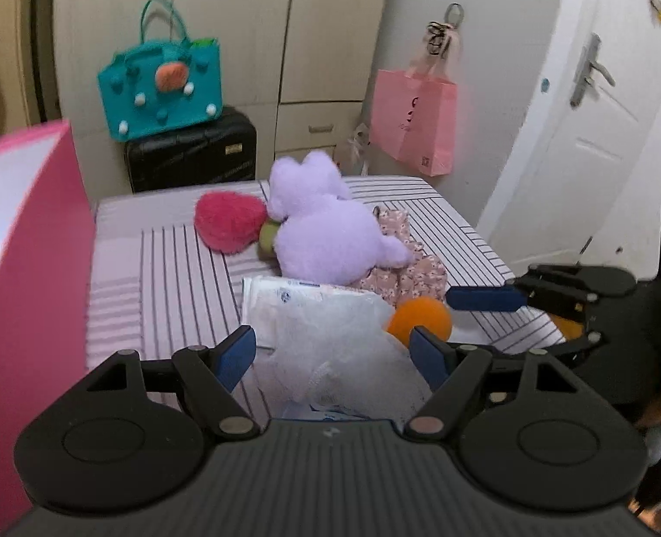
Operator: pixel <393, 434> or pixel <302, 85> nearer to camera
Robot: Pixel <393, 434>
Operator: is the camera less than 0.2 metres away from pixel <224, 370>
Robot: Yes
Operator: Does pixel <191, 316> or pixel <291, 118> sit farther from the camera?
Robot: Pixel <291, 118>
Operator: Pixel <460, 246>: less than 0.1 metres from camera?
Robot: No
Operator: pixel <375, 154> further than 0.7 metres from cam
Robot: Yes
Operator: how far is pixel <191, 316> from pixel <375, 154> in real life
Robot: About 1.009 metres
